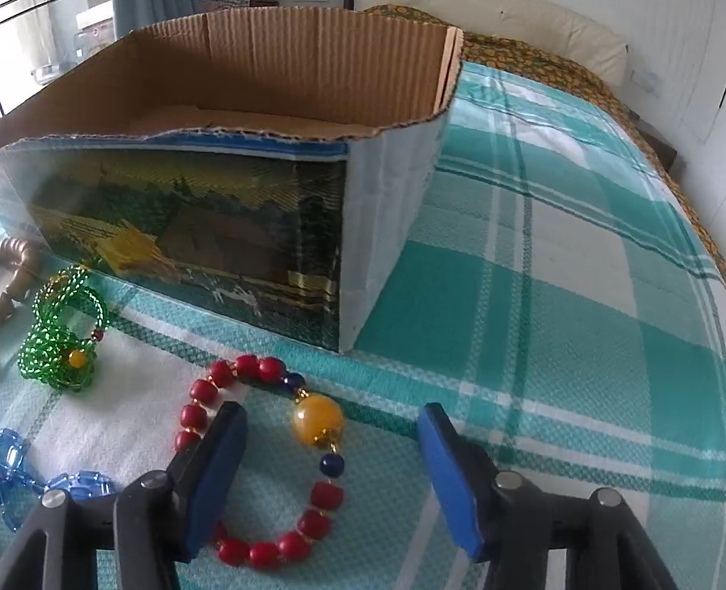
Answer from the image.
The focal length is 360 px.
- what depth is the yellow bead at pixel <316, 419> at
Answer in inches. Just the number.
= 4.2
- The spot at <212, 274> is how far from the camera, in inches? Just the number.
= 4.8
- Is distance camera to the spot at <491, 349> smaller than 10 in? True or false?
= true
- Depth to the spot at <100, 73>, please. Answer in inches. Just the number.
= 8.3
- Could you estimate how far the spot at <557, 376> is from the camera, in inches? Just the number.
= 5.5
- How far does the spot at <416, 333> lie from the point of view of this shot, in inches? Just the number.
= 5.8
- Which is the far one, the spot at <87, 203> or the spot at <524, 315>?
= spot at <524, 315>
